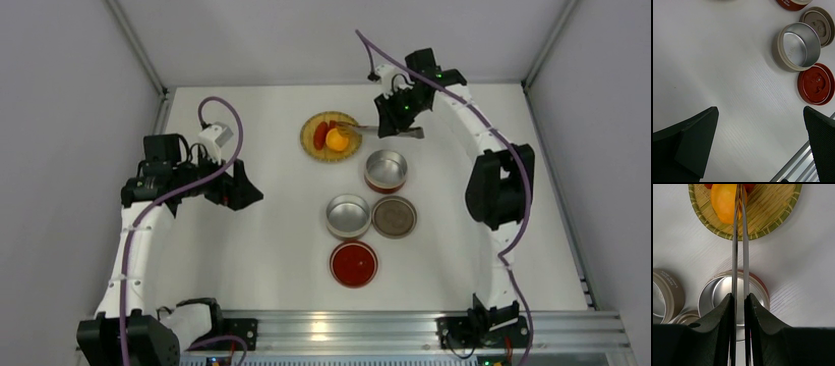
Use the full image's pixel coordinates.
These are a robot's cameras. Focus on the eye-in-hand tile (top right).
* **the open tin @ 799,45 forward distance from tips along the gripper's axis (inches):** 10.6
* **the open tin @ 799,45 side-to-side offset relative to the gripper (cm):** 10.6 to the right
